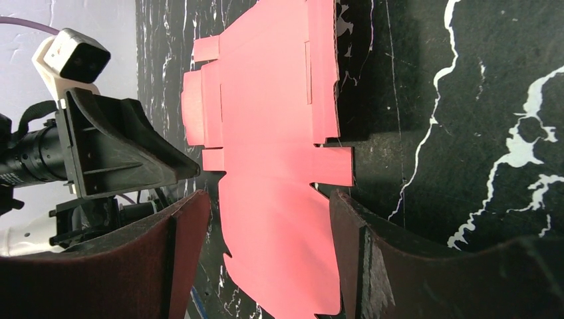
How much approach distance remains between the fingertips and the sheet at (266, 119)? Measure in metres. Round it. Answer in JSON.
Answer: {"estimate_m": 0.07}
